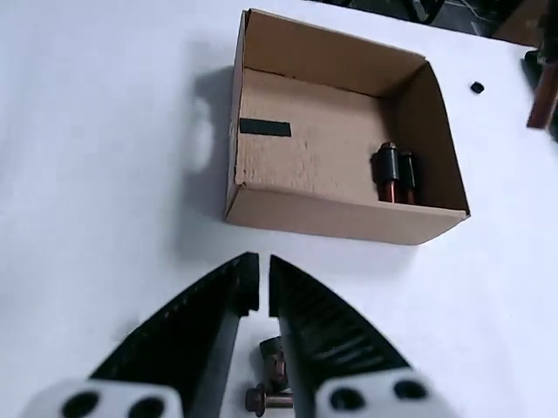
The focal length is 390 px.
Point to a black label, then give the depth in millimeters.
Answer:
[266, 126], 382 millimeters

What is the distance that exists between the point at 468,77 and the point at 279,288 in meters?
0.518

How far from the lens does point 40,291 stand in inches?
10.22

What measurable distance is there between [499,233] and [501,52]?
0.329 meters

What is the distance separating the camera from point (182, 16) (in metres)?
0.429

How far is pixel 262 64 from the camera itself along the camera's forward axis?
0.407 m

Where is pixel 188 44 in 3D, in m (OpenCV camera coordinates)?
(-0.094, -0.171, 0.410)

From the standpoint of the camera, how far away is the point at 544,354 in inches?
13.57

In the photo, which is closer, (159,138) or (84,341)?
(84,341)

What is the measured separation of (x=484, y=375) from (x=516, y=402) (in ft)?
0.108

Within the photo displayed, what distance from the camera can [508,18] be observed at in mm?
2069

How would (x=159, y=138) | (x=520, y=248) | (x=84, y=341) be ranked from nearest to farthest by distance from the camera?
(x=84, y=341)
(x=159, y=138)
(x=520, y=248)

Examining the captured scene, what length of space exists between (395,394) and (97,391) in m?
0.056

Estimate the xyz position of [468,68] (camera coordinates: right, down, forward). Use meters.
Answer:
(0.256, -0.191, 0.536)

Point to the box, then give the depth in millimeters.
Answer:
(306, 219), 302 millimeters

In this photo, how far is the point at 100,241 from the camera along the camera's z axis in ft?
0.939

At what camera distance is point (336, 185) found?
370 mm

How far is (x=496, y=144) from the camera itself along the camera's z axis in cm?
47.2

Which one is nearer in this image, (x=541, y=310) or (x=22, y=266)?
(x=22, y=266)
